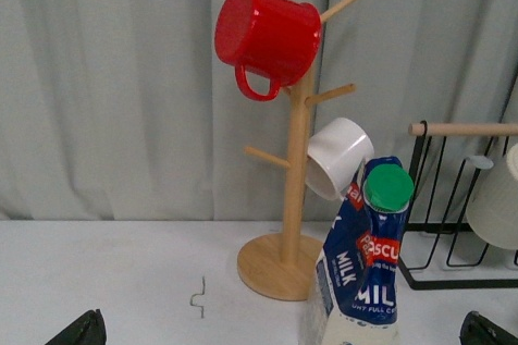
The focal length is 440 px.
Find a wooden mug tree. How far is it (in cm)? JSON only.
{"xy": [274, 262], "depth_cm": 52.5}
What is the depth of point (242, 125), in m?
0.52
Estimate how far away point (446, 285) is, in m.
0.51
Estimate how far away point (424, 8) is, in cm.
46.4
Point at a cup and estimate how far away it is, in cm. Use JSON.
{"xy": [268, 34], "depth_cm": 34.6}
